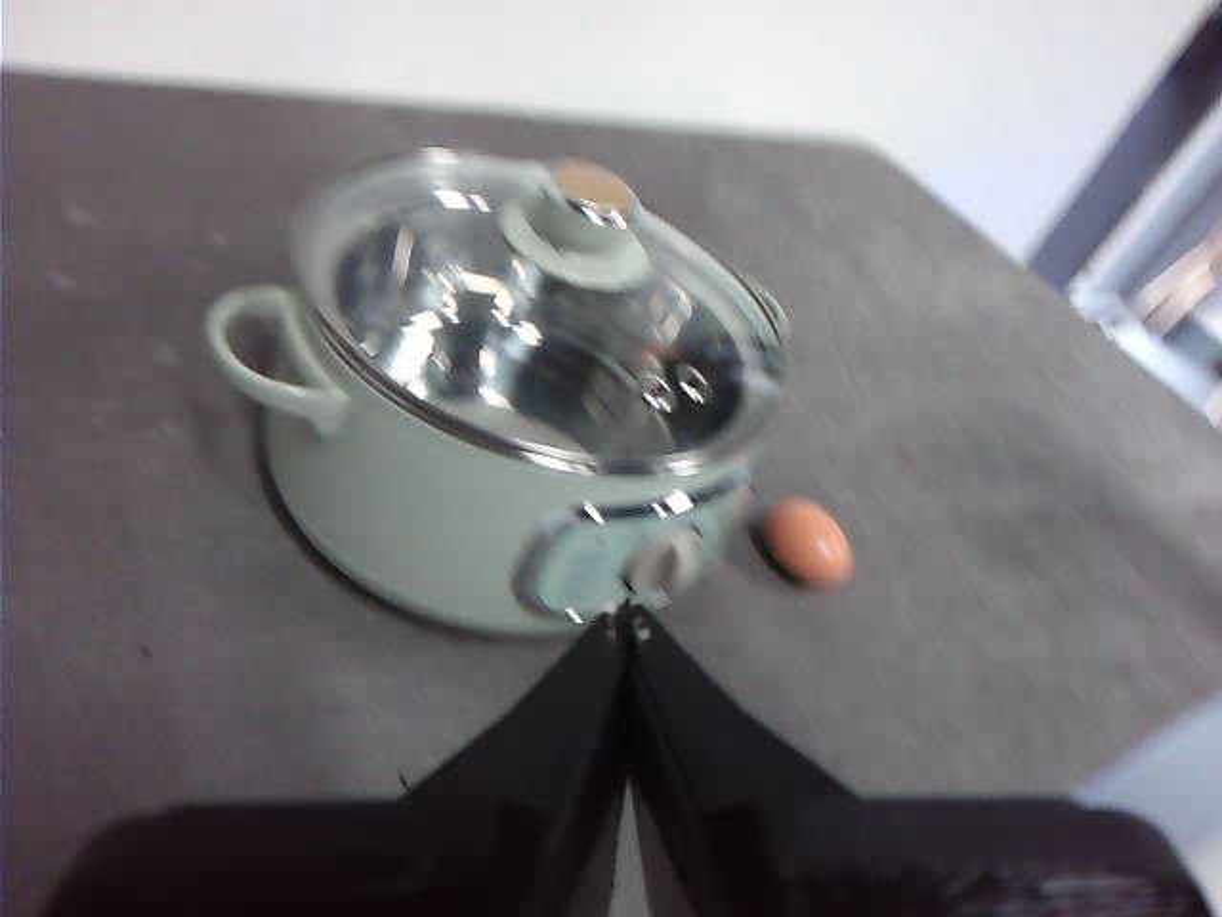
Q: Turn this picture upside down. Is the pot side handle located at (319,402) then on the right or left of the round knob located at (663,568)?
A: Right
Q: If the pot side handle is towed to the left on screen, is it being pulled toward the brown-orange egg located at (808,543)?
A: No
Q: If a point cloud filter discards everything beyond a cutoff distance, which of the brown-orange egg located at (808,543) or the pot side handle could survive while the other is cut?
A: The pot side handle
Q: If a portrait-mode effect kept the foreground crisp and blurred the background, which of the brown-orange egg located at (808,543) or the pot side handle would end up blurrier?
A: The brown-orange egg
